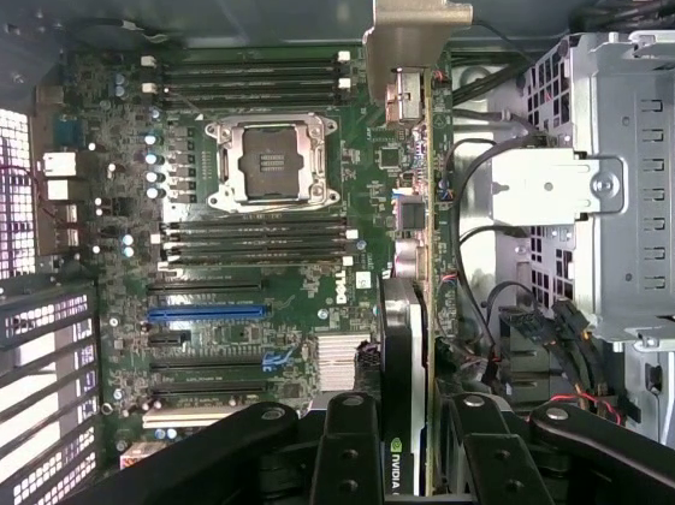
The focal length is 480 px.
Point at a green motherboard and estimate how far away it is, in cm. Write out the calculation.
Location: (278, 242)
Edge pixels: (89, 258), (448, 244)
Apparent size = √((448 − 89)² + (258 − 244)²) = 359 px
Real size ≈ 28.2 cm
Distance from the camera = focal length × real size ÷ apparent size = 480 × 28.2 ÷ 359 = 37.7 cm
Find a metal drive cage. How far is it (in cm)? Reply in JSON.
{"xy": [632, 195], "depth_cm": 30.1}
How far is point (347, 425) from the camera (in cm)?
9.4
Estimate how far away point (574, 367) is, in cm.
29.9
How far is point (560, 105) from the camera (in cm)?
32.1
